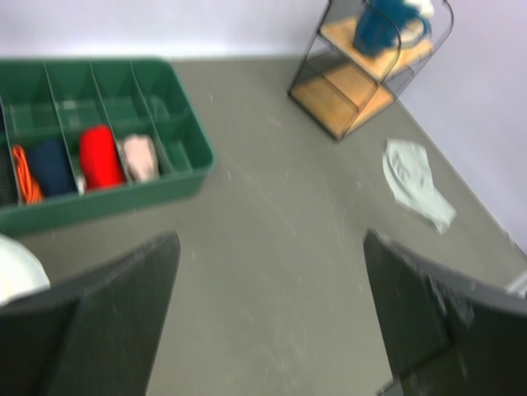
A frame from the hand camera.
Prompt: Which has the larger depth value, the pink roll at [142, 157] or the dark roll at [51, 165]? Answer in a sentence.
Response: For the pink roll at [142, 157] versus the dark roll at [51, 165], the deeper object is the pink roll.

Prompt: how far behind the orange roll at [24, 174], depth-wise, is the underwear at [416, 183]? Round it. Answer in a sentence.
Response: Measured from the camera, the underwear at [416, 183] sits behind the orange roll at [24, 174] by 0.33 metres.

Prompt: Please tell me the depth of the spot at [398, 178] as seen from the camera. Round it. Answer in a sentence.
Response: In camera coordinates, the spot at [398, 178] has a depth of 0.71 metres.

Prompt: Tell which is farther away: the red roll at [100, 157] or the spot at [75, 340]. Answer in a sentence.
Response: Between the red roll at [100, 157] and the spot at [75, 340], the one lying at greater depth is the red roll at [100, 157].

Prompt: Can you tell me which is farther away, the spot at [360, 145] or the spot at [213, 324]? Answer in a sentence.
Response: In terms of distance to the camera, between the spot at [360, 145] and the spot at [213, 324] the larger belongs to the spot at [360, 145].

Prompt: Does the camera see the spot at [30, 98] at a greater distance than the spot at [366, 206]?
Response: No.

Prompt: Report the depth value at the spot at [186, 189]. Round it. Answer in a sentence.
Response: Judging by eye, the spot at [186, 189] is 0.48 metres from the camera.

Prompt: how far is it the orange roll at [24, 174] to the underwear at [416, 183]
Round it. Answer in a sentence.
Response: The estimated distance from the underwear at [416, 183] to the orange roll at [24, 174] is 0.71 metres.

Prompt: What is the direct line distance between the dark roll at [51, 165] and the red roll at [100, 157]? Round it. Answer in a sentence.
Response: The segment joining the dark roll at [51, 165] and the red roll at [100, 157] has a length of 0.06 metres.

